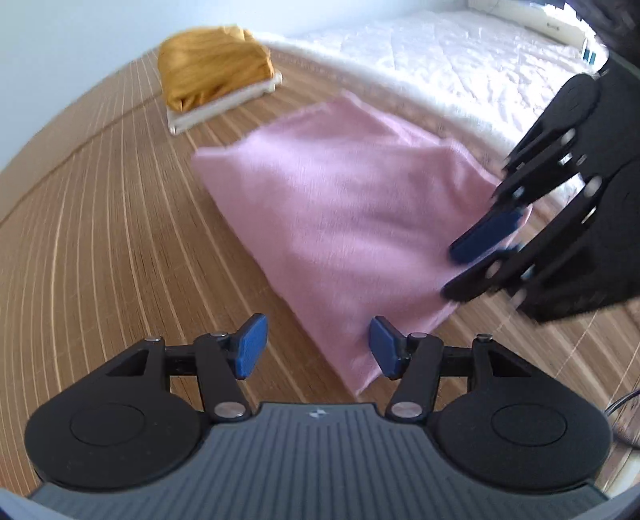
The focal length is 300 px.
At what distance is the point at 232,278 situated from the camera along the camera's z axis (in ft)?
0.709

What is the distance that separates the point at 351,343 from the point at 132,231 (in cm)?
25.1

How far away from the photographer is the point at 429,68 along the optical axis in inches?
36.59

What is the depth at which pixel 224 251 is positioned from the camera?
231 millimetres

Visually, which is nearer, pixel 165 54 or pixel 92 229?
pixel 92 229

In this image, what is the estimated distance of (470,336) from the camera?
0.549 ft

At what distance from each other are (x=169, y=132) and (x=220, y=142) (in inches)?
4.91

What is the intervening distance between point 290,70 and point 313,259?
0.406 m

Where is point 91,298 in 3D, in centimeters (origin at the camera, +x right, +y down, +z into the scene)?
(-22.8, 3.6, 22.9)

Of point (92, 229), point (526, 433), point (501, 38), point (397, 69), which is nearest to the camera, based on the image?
point (526, 433)

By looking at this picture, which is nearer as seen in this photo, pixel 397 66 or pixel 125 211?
pixel 125 211

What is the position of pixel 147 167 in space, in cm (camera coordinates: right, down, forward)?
(-22.8, -12.2, 32.9)

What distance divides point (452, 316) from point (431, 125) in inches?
8.47

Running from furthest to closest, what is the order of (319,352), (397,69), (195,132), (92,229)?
(397,69)
(195,132)
(92,229)
(319,352)

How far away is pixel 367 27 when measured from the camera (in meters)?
1.276

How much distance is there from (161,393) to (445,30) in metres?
1.934

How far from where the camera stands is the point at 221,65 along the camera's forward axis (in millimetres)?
327

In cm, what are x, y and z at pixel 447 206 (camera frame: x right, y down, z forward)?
(9.2, -4.0, 20.7)

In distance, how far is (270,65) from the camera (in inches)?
14.25

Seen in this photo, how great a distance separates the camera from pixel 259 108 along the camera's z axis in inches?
14.10

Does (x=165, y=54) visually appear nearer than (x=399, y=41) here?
Yes

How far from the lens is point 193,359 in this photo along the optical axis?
87mm

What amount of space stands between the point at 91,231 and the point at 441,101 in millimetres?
457
